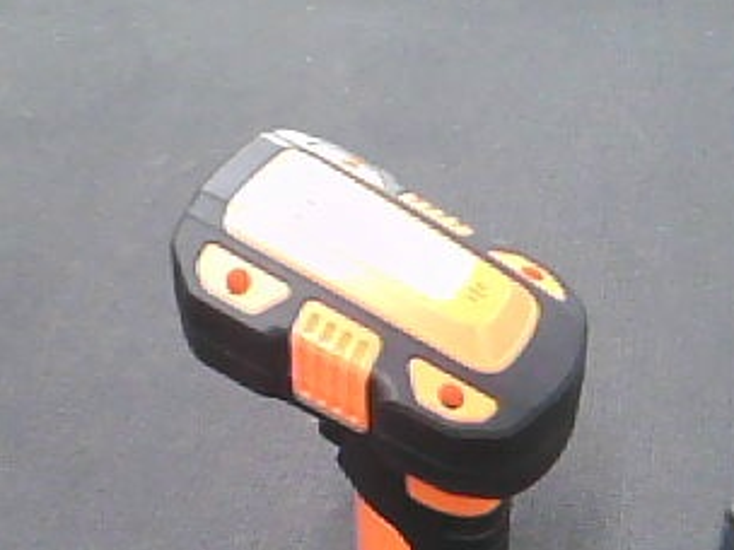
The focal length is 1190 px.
How long would a straight line from the spot at pixel <568, 182> to the scanner gun near <380, 326> be (centimeters)? Round it.
36 cm
Tell me how far into the scene the scanner gun near <380, 326> sits, measured from the camera. Report lengths in centimeters. Round it.
29 cm
From the camera, how far is the spot at pixel <568, 182> (centimeters)? Round it.
62 cm
